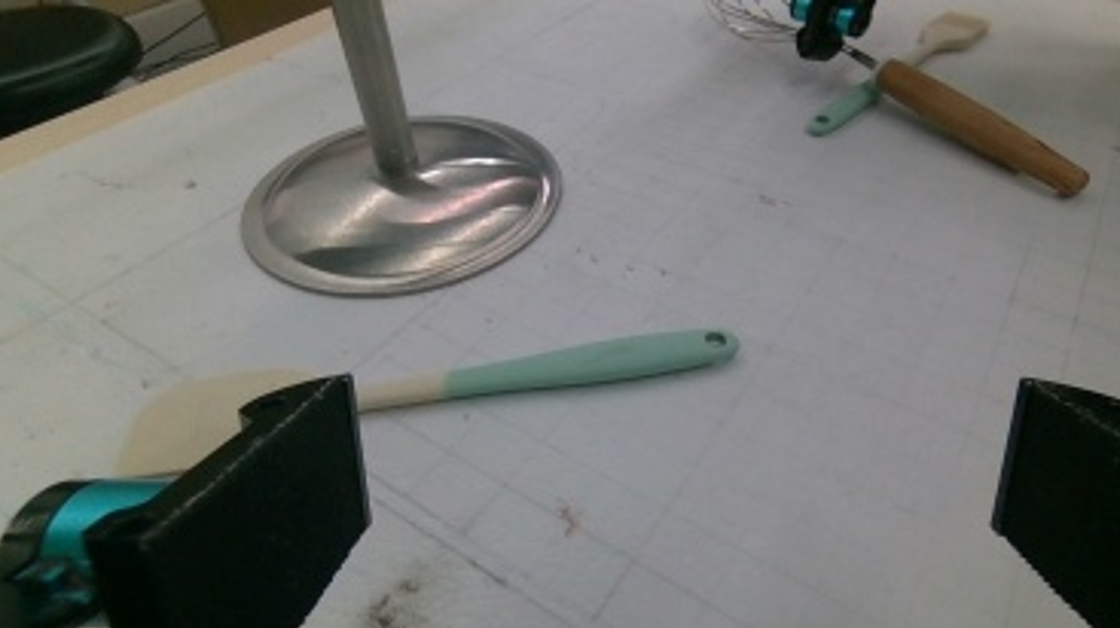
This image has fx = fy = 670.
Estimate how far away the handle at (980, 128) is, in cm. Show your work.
True size ≈ 11.7 cm
Edges: (880, 68), (1079, 187)
Size in the image = √((1079 - 880)² + (187 - 68)²) = 232 px
Distance from the camera = focal length × true size / size in the image = 670 × 11.7 / 232 = 33.8 cm
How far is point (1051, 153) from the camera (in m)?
0.314
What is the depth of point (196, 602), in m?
0.061
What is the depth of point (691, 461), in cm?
21.4
